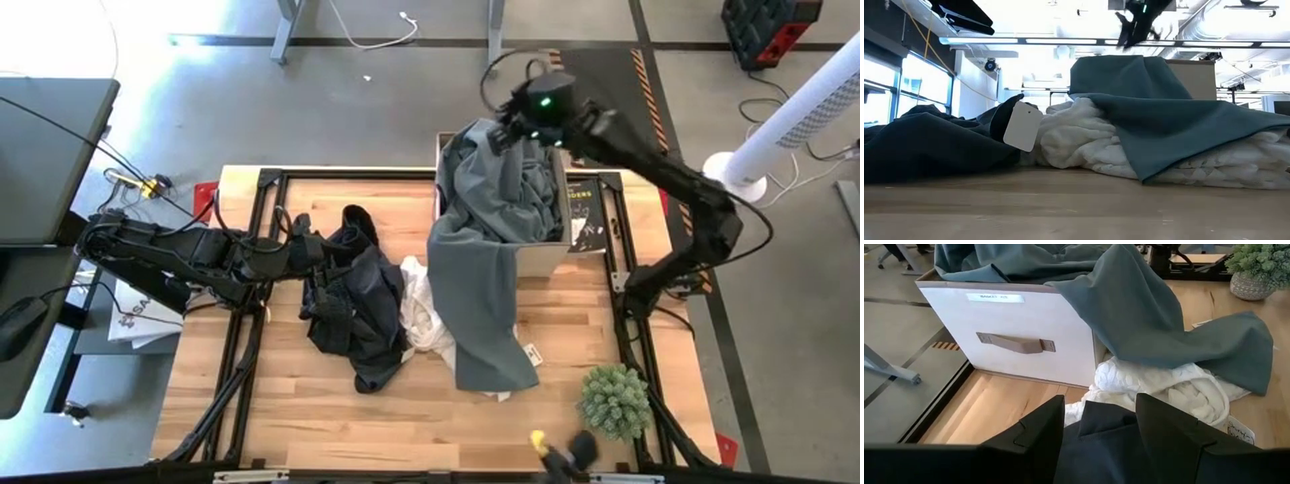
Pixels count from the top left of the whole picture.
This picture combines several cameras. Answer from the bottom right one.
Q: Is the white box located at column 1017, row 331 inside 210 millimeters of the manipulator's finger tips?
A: no
